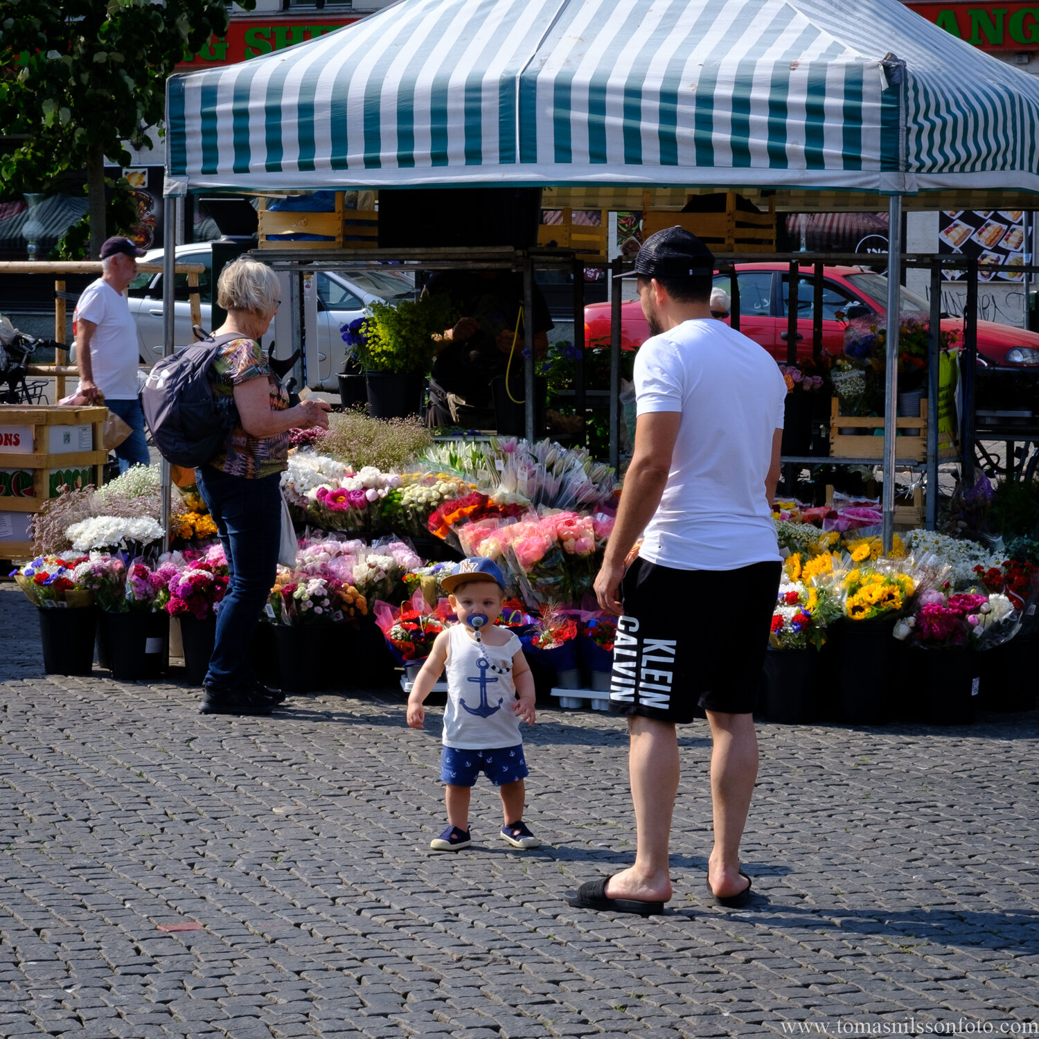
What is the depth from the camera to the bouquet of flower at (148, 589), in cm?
1449.2
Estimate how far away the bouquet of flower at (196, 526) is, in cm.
1557.8
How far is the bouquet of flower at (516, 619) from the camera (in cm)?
1375.0
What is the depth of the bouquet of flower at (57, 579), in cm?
1467.2
